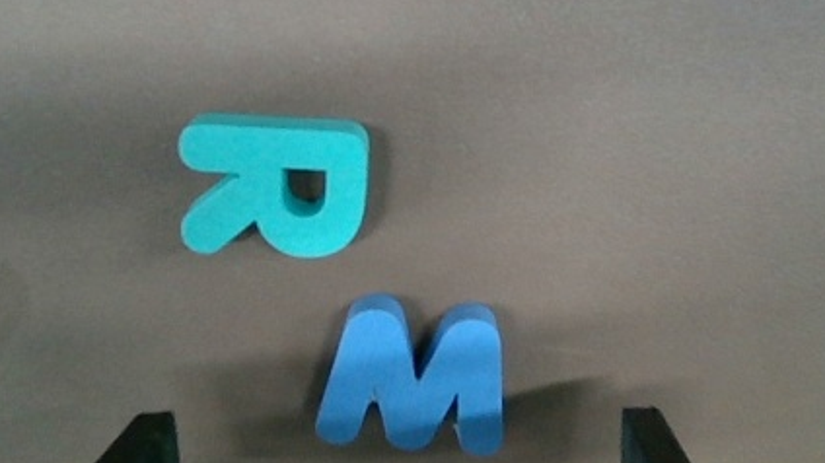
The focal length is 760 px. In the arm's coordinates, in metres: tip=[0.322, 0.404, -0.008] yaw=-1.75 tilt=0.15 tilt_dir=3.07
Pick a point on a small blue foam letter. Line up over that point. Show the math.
Small blue foam letter: at (462, 368)
Going straight down, the gripper lands at: (402, 421)
Error right in the picture ≈ 0.013 m
Error up in the picture ≈ 0.019 m
Picture right, in the arm's axes = (cos(yaw), sin(yaw)) = (cos(-1.75), sin(-1.75)) = (-0.178, -0.984)
Picture up, in the arm's axes = (-sin(yaw), cos(yaw)) = (0.984, -0.178)
Move = error right × picture right + error up × picture up = 0.013 × (-0.178, -0.984) + 0.019 × (0.984, -0.178) = (0.016, -0.016) m
New position = tip + move = (0.322, 0.404) + (0.016, -0.016) = (0.338, 0.388) m
Length of the move = √(0.016² + (-0.016)²) = 0.023 m
Already lined up (within 0.02 m)? 0.023 ≥ 0.02, so no
